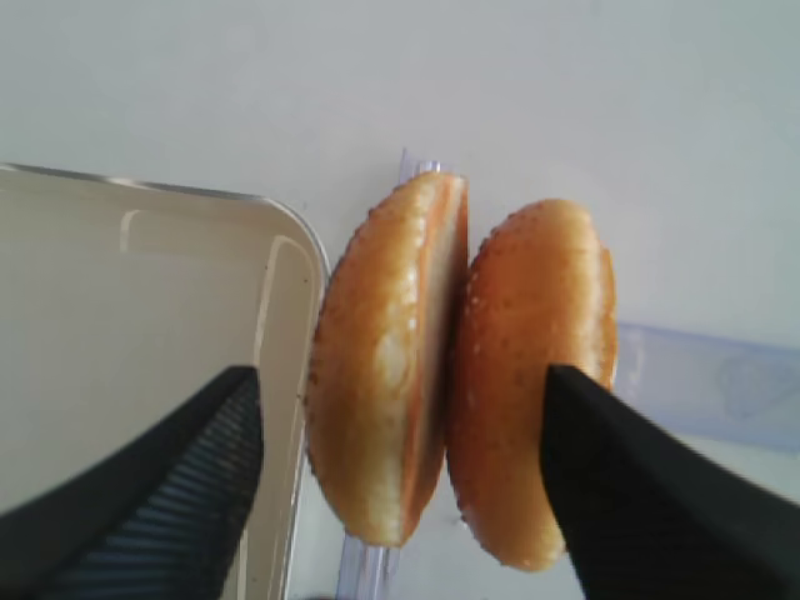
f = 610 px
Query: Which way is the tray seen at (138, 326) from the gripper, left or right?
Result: Left.
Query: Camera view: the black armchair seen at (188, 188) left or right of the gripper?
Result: I can't answer that: there isn't a black armchair in the photo.
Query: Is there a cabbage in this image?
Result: No.
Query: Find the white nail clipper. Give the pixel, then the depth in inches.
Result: I don't see a white nail clipper.
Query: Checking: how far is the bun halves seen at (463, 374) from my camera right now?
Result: 5.5 inches.
